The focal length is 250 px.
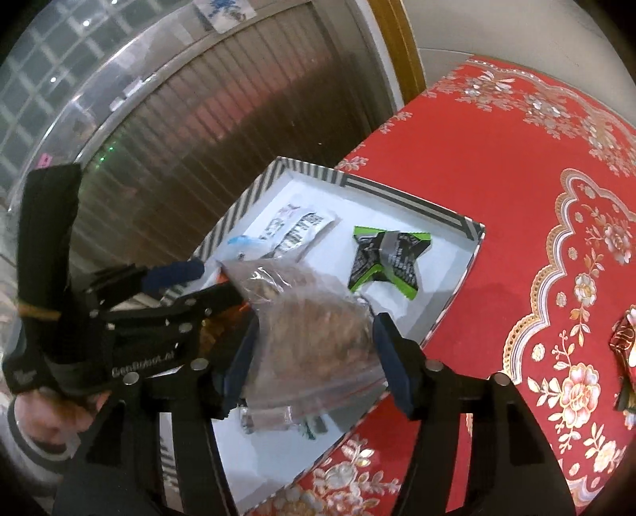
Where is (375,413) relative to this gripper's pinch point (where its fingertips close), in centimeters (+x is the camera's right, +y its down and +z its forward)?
(3.9, 6.7, 0.8)

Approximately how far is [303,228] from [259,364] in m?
0.131

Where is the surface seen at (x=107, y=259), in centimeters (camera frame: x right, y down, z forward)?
(-35.0, -0.1, 30.4)

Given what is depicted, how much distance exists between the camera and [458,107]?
0.237 meters

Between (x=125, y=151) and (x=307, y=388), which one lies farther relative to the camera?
(x=125, y=151)

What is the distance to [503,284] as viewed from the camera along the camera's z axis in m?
0.138

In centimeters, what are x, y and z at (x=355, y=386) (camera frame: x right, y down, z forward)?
(2.2, 7.1, 12.3)

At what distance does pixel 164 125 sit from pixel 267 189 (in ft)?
0.684

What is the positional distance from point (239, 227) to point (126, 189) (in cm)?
21.7

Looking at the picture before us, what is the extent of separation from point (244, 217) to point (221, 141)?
18.5cm

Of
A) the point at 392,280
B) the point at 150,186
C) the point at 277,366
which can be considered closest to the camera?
the point at 277,366

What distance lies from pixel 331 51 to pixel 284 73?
126mm

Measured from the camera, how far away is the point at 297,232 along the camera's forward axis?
213mm

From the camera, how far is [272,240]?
0.216m

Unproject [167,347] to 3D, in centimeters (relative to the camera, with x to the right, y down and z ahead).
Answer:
(-6.8, 4.1, 9.4)

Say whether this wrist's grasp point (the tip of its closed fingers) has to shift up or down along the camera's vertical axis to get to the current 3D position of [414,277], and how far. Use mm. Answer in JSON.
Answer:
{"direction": "up", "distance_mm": 26}

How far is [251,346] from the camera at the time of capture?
4.04 inches

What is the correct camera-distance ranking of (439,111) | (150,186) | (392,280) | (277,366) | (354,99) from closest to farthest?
(277,366) → (392,280) → (439,111) → (150,186) → (354,99)

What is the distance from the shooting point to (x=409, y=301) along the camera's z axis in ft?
0.534

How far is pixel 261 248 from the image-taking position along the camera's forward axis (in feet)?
0.678

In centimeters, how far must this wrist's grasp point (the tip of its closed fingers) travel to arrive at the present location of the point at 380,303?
6.3

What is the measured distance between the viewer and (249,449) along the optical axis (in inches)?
5.97

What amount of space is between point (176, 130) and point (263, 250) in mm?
265

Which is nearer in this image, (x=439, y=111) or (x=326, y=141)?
(x=439, y=111)

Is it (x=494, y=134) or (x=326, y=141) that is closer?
(x=494, y=134)

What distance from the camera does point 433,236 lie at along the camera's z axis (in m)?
0.173

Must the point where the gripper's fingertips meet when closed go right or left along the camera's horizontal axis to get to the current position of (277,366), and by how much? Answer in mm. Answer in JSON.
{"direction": "left", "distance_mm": 19}
